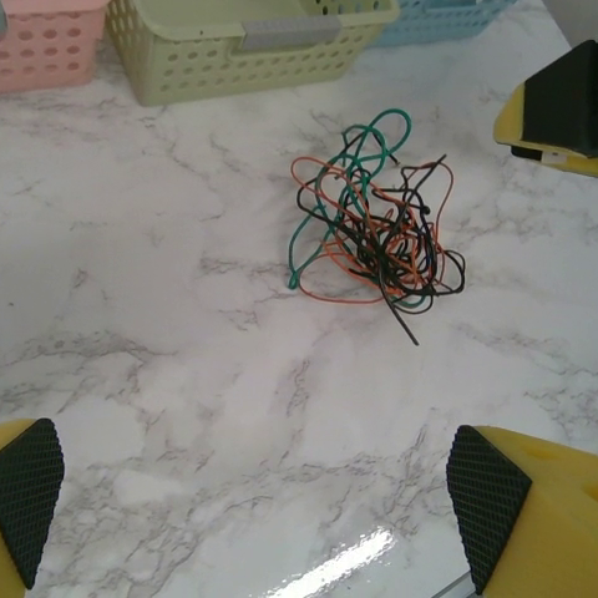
Query: So in this shot, is the green basket near [185, 50] right or left of the grey label strip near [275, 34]?
[A] right
[B] left
Result: B
Query: Is the pink basket near [46, 49] at a distance of more than 23cm from the gripper's fingertips, in a straight line?
[A] Yes
[B] No
Result: A
Query: Say the robot moves its gripper 20cm forward in the direction it's pointing. Would the fingertips end up short of where they'd be level with the green basket near [185, 50]?
[A] Yes
[B] No
Result: A
